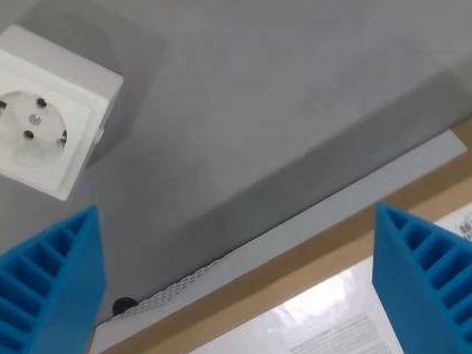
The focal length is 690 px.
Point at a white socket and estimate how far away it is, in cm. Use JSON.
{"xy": [41, 100], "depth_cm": 34.8}
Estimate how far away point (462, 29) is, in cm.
36.5
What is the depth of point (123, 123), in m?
0.387
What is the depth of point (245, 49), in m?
0.369
